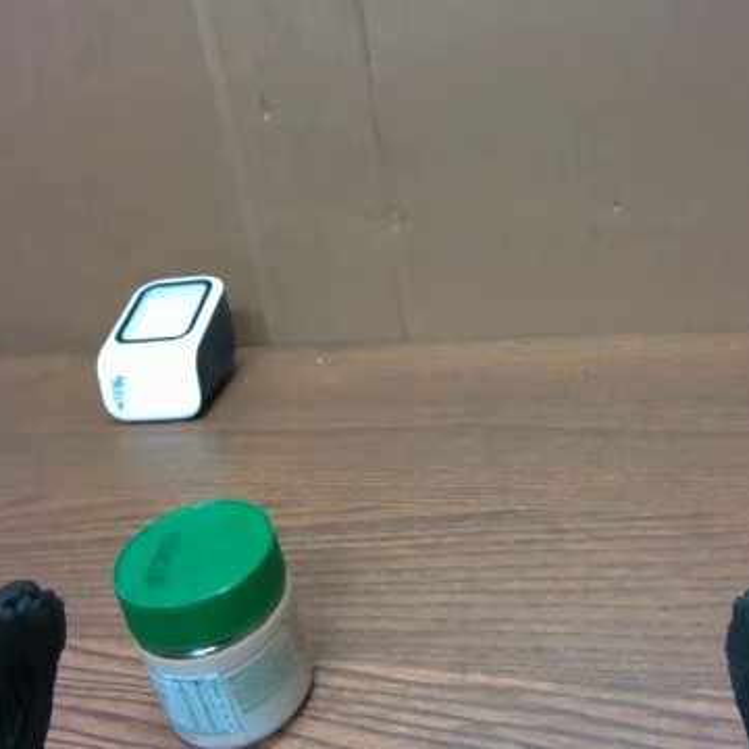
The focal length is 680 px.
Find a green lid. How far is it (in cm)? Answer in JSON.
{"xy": [198, 571], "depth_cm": 26.3}
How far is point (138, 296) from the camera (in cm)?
61.8
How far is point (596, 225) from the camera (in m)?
0.57
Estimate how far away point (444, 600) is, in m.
0.35
